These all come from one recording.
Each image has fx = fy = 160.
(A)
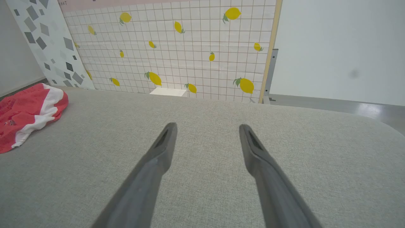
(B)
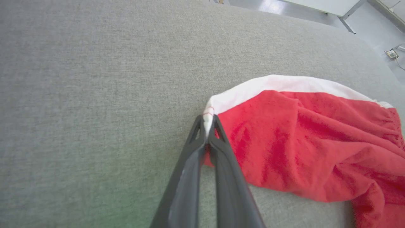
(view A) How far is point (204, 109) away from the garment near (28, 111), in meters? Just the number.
0.419
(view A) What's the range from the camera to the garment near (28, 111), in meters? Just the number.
0.347
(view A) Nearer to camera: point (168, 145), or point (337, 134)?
point (168, 145)
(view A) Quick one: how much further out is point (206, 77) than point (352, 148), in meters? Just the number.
0.642
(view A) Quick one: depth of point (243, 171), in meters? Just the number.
0.242
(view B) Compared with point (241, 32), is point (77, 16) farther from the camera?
no
